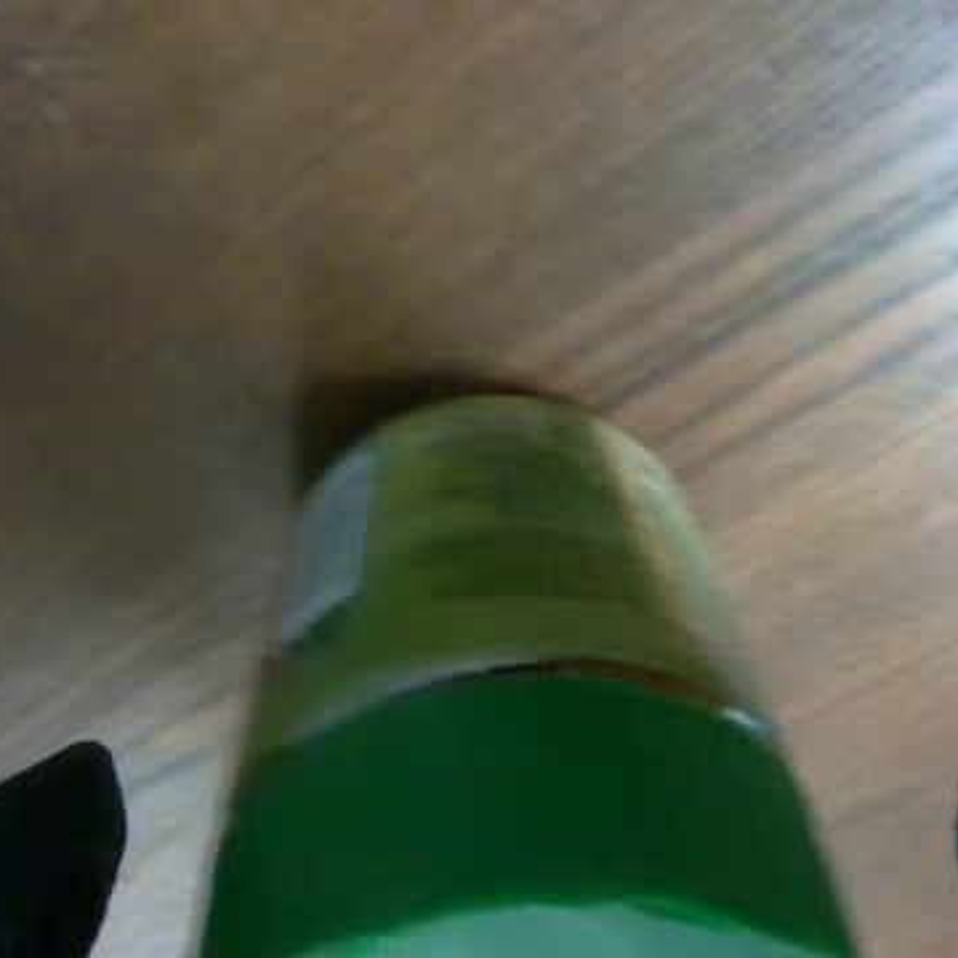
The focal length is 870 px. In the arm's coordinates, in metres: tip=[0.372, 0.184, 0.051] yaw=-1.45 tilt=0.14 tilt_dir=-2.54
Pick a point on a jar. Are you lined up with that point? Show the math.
Jar: at (496, 600)
Spot straight below the gripper: (509, 501)
Offset right in the image ≈ -0.003 m
Offset up in the image ≈ 0.020 m (measured parallel to the ground, though from here the point appears below the landing spot)
Image right, in the arm's axes = (cos(yaw), sin(yaw)) = (cos(-1.45), sin(-1.45)) = (0.121, -0.993)
Image up, in the arm's axes = (-sin(yaw), cos(yaw)) = (0.993, 0.121)
Move = offset right · image right + offset up · image up = -0.003 · (0.121, -0.993) + 0.020 · (0.993, 0.121) = (0.019, 0.005) m
Goal = tip + move = (0.372, 0.184) + (0.019, 0.005) = (0.391, 0.189) m
Length of the move = √(0.019² + 0.005²) = 0.01965 m
Lined up (within 0.02 m)? 0.01965 < 0.02, so yes
